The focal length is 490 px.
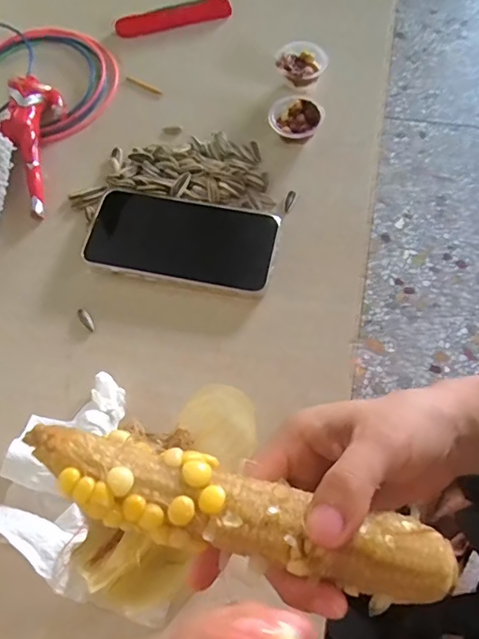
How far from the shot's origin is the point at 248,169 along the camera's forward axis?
1.363 ft

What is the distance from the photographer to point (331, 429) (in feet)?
0.749

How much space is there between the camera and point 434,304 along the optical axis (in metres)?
1.102

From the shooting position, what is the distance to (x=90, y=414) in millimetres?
320

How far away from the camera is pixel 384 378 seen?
103.3cm

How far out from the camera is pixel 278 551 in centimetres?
19.3

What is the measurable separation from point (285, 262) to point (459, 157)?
42.32 inches

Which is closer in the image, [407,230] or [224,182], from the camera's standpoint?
[224,182]

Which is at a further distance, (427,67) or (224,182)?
(427,67)

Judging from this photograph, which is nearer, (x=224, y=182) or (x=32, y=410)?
(x=32, y=410)

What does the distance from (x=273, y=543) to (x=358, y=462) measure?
4.6 centimetres

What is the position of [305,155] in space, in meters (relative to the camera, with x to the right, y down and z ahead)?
(0.055, -0.138, 0.416)

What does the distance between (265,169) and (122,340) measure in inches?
7.33

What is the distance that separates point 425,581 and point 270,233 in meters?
0.261

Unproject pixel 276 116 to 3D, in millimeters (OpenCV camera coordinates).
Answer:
(31, -170, 414)

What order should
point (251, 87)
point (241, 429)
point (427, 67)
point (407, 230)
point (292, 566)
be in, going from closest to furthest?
1. point (292, 566)
2. point (241, 429)
3. point (251, 87)
4. point (407, 230)
5. point (427, 67)

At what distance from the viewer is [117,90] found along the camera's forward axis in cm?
45.6

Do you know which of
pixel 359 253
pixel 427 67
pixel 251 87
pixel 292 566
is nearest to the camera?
pixel 292 566

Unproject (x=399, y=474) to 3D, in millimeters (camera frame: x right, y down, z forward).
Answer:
(69, 67, 214)

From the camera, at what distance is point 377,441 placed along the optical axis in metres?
0.209

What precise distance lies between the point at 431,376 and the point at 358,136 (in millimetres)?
713

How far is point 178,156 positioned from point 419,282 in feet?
2.734

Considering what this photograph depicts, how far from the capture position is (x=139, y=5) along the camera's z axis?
1.666 ft
